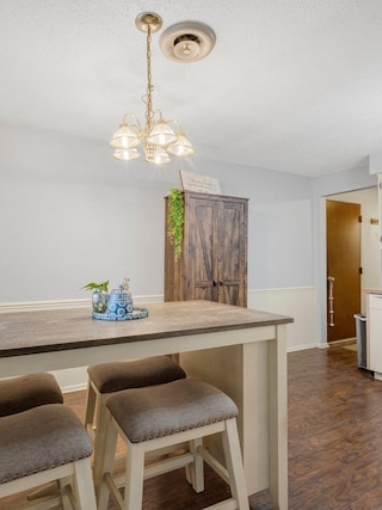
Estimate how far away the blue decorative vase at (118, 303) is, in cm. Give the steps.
Edge pixels: (120, 287), (120, 316)
Actual size ~ 14.6 cm
Size in pixels = 316 - 287 = 29 px
Focal length ~ 320 px
Distance from the camera = focal length * actual size / size in pixels = 320 * 14.6 / 29 = 161.1 cm
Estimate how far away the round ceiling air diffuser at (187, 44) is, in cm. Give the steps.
Edge pixels: (158, 41), (216, 41)
Actual size ~ 31.0 cm
Size in pixels = 216 - 158 = 58 px
Distance from the camera = focal length * actual size / size in pixels = 320 * 31.0 / 58 = 171.0 cm
